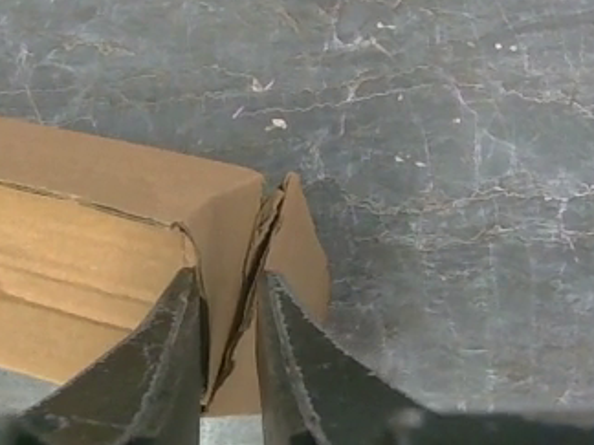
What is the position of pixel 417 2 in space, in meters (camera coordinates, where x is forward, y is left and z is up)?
(0.377, -0.063, 0.116)

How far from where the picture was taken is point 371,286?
0.346 metres

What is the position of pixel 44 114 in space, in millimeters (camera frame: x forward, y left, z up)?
(393, 143, 61)

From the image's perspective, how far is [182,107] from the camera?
382mm

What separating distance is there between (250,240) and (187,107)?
21.5 cm

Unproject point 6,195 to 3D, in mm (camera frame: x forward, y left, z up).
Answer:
(174, 73, 7)

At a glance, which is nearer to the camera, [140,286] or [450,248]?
[140,286]

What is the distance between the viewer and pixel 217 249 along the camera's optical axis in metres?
0.161

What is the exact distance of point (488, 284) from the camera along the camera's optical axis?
33.9 cm

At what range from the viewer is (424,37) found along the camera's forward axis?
37.2 centimetres

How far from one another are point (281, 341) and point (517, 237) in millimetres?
254

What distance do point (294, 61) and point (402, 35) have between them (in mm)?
58

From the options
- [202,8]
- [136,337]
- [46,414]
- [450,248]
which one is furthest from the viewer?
[202,8]

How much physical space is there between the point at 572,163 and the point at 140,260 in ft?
0.812

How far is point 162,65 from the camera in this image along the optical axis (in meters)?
0.390

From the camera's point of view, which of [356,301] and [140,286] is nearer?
[140,286]

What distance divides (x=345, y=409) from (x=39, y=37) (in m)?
0.381

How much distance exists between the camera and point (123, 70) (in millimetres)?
392

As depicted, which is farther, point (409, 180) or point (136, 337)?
point (409, 180)

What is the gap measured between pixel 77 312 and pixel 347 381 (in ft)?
0.319

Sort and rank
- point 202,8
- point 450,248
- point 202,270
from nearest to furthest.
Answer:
point 202,270, point 450,248, point 202,8

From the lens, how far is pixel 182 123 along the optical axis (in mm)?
380

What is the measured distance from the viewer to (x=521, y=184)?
0.347 meters
